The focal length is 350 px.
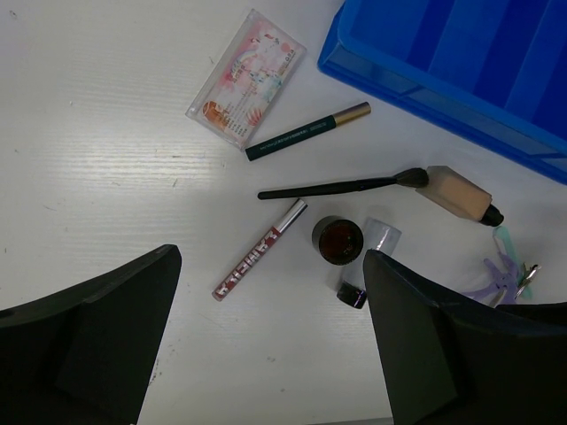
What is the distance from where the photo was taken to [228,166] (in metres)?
0.342

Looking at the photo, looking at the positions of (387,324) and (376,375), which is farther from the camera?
(376,375)

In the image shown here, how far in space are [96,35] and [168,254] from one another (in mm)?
274

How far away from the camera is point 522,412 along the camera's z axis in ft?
0.183

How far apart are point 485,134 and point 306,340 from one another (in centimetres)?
28.8

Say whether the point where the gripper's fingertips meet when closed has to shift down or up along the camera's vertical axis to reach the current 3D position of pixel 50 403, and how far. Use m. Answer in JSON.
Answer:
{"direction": "down", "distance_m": 0.023}

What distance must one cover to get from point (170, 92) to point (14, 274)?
226 millimetres

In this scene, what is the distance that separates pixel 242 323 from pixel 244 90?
234mm

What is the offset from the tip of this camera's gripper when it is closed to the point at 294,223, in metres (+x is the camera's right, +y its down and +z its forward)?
(0.017, -0.009, 0.210)

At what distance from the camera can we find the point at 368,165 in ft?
1.194

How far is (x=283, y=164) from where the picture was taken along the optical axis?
13.77 inches

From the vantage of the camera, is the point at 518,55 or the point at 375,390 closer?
the point at 518,55

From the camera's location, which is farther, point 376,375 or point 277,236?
point 376,375

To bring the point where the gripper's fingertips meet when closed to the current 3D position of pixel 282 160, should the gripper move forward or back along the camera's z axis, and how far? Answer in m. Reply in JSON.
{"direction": "forward", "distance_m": 0.200}

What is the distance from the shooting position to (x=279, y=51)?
32.4 cm

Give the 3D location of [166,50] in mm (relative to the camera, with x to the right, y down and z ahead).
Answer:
(-108, -153, 319)

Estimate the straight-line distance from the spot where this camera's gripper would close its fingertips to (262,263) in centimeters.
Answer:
21.4

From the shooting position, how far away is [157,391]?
36.1cm

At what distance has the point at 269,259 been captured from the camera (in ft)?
1.184

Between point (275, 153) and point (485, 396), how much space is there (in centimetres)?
30.3

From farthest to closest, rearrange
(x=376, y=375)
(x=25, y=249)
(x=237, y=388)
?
(x=376, y=375) > (x=237, y=388) > (x=25, y=249)

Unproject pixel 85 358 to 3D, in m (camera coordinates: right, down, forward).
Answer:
(-0.047, 0.034, 0.082)

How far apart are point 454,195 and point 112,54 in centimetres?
35.5

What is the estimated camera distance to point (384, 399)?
406mm

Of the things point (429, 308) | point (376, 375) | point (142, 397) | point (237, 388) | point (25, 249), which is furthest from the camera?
point (376, 375)

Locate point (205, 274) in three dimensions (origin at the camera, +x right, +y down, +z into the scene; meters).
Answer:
(-0.079, 0.060, 0.352)

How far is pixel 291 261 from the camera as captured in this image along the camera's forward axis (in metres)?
0.365
